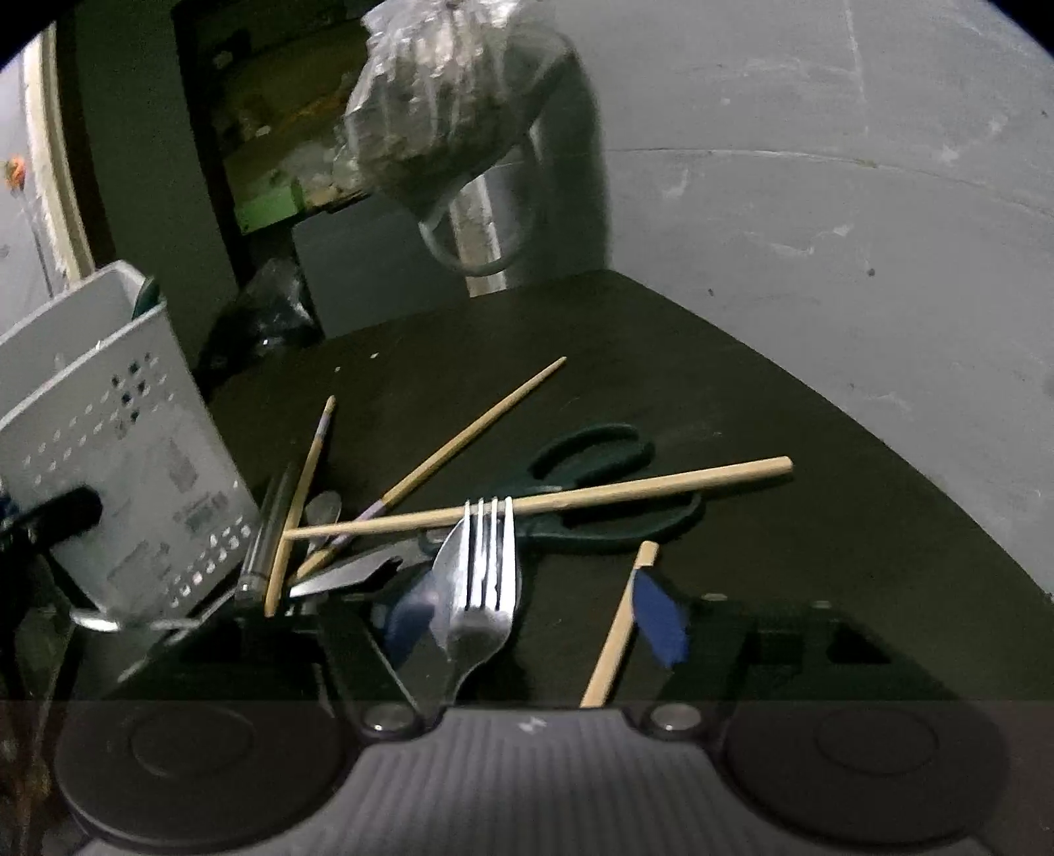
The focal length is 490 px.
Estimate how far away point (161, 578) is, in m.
0.184
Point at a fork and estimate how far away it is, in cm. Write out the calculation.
Pixel: (485, 581)
Endpoints: (452, 597), (516, 605)
Size in pixels = √((516 - 452)² + (605 - 597)²) = 64 px
True size ≈ 2.4 cm
Depth = focal length × true size / size in pixels = 490 × 2.4 / 64 = 18.4 cm
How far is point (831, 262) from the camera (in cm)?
21.6
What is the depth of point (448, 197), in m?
0.460
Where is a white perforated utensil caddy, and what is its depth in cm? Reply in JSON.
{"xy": [163, 554], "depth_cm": 18.5}
